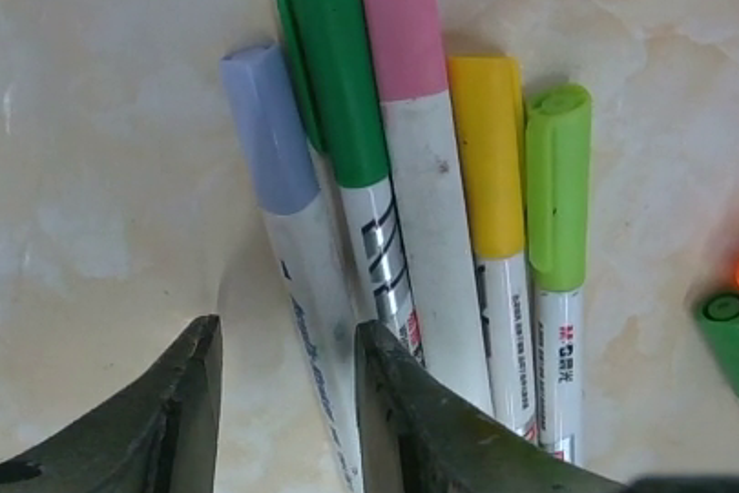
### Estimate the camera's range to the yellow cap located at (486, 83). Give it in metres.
0.129 m

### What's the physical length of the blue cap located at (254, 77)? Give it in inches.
1.2 in

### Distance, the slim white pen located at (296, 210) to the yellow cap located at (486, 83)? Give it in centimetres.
4.2 cm

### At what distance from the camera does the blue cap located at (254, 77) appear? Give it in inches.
5.0 in

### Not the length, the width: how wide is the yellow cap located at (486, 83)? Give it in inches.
0.5 in

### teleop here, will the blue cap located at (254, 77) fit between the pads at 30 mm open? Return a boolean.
True

